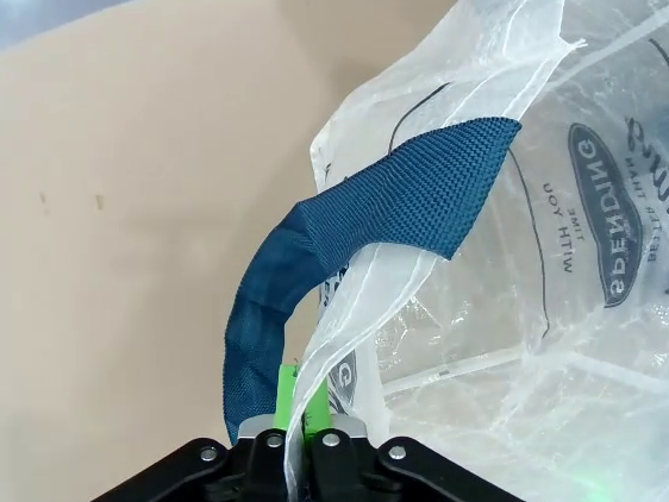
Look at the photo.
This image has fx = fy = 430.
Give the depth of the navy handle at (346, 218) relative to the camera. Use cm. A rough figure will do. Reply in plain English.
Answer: The z-distance from the camera to the navy handle at (346, 218) is 12 cm.
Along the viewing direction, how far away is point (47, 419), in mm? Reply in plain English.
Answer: Relative to the camera, point (47, 419) sits at a depth of 325 mm.
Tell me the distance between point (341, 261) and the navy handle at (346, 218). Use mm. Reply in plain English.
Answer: Between point (341, 261) and the navy handle at (346, 218), the distance is 12 mm.
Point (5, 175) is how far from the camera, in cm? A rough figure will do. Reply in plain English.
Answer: Relative to the camera, point (5, 175) sits at a depth of 32 cm.
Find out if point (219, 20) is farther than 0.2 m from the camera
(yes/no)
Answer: yes
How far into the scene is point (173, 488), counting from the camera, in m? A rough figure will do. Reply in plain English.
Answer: The distance from the camera to point (173, 488) is 0.08 m.
